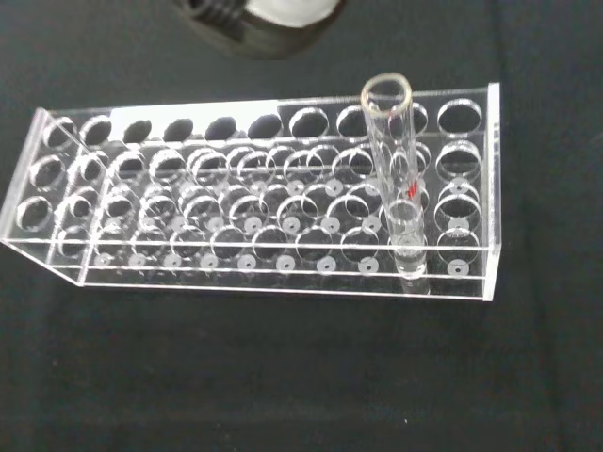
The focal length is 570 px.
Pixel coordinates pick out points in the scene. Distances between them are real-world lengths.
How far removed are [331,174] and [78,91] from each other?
215 mm

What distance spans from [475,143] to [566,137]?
0.162ft

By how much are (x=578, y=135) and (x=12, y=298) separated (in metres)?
0.355

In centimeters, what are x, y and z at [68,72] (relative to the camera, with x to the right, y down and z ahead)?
(-18.0, -11.9, 44.4)

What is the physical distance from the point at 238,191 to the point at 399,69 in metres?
0.131

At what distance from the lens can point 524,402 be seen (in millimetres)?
277

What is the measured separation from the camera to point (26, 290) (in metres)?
0.369

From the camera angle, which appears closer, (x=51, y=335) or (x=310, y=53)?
(x=51, y=335)

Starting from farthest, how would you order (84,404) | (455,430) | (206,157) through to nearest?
(206,157) → (84,404) → (455,430)

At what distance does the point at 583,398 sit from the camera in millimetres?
272

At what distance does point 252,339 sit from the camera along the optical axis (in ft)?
1.053

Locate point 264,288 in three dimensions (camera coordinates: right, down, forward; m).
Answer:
(-0.023, 0.036, 0.331)

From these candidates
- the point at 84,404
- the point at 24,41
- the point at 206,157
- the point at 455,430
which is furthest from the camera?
the point at 24,41

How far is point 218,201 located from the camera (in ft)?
1.169

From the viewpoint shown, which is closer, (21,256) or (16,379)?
(16,379)

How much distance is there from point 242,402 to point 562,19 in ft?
0.980

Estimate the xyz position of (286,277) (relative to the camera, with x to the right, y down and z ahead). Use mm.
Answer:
(-10, 29, 331)

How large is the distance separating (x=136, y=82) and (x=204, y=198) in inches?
4.91

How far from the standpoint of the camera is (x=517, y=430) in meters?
0.272

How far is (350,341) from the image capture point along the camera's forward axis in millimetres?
308

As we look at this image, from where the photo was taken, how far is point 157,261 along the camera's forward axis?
35.1 centimetres

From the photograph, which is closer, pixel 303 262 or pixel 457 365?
pixel 457 365

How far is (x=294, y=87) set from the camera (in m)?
0.387
